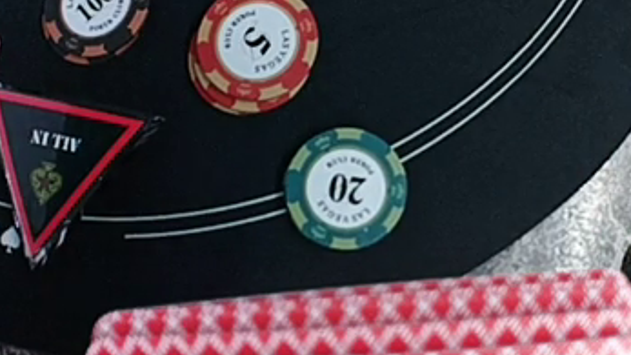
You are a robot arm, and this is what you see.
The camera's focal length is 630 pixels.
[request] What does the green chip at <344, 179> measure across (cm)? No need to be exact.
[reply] Approximately 4 cm.
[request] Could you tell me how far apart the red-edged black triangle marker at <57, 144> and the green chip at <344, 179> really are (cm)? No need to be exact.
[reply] Roughly 10 cm in a straight line.
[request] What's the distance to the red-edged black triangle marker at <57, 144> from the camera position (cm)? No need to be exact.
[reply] 19 cm, roughly.
